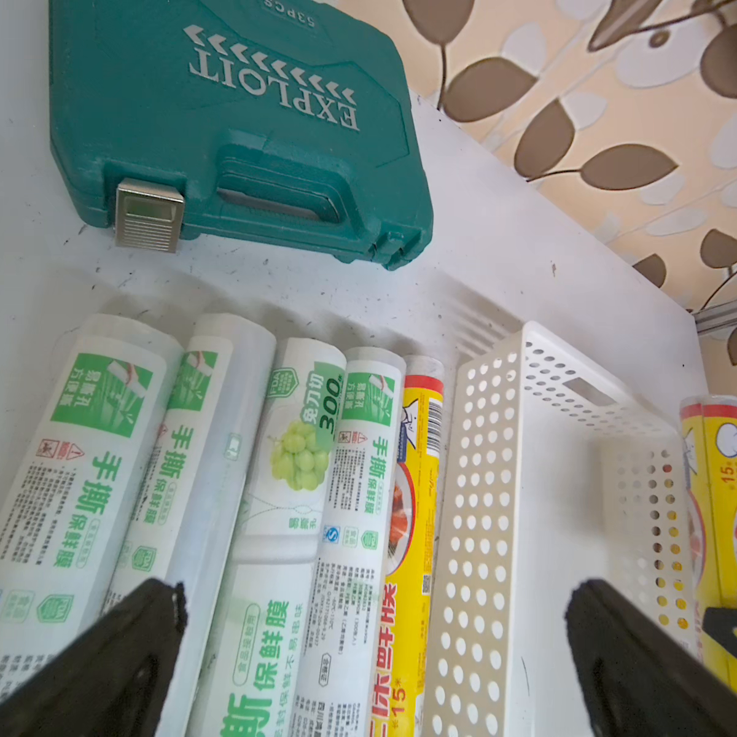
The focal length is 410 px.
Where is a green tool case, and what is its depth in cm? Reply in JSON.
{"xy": [232, 124], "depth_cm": 24.6}
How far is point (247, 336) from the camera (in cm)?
22.4
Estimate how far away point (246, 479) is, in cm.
22.1
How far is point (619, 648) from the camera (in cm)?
7.7
